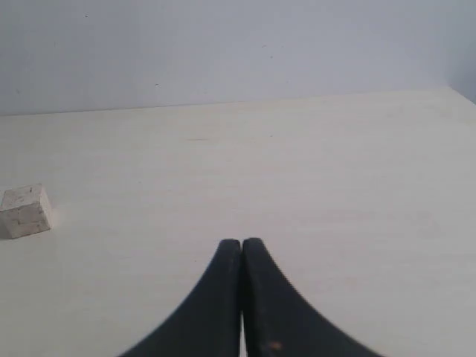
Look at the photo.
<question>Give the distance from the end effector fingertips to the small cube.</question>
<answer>13.7 inches</answer>
